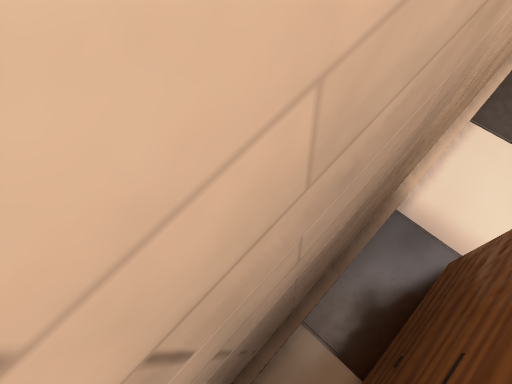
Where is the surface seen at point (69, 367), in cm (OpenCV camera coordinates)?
(-7.6, 7.1, 13.3)

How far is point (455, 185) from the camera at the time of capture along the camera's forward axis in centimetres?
116.4

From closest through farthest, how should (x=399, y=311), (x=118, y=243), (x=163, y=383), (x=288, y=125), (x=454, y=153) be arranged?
1. (x=118, y=243)
2. (x=288, y=125)
3. (x=163, y=383)
4. (x=399, y=311)
5. (x=454, y=153)

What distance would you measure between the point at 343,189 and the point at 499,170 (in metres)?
1.13

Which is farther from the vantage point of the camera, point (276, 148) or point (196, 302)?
point (196, 302)

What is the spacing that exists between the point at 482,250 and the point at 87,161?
96.1 cm

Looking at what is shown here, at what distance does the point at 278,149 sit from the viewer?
15.6 cm

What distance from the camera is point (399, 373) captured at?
2.293ft

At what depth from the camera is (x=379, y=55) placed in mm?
180

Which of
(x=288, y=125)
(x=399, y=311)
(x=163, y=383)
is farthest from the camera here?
(x=399, y=311)

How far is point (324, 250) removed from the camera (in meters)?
0.60

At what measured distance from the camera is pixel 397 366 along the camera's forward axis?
743 millimetres

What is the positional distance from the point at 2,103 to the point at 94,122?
0.058ft

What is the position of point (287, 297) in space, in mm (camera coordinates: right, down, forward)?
(59, 199, 621)

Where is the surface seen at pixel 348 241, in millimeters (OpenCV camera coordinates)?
(264, 141, 940)

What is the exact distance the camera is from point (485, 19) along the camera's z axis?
364 mm

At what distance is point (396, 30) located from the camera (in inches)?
6.93

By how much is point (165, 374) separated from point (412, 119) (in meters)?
0.39

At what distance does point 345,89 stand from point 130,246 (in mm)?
131

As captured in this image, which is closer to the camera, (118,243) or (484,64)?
(118,243)

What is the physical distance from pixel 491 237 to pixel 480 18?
97.0cm

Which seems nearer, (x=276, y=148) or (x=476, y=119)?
(x=276, y=148)

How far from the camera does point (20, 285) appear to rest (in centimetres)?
8.5
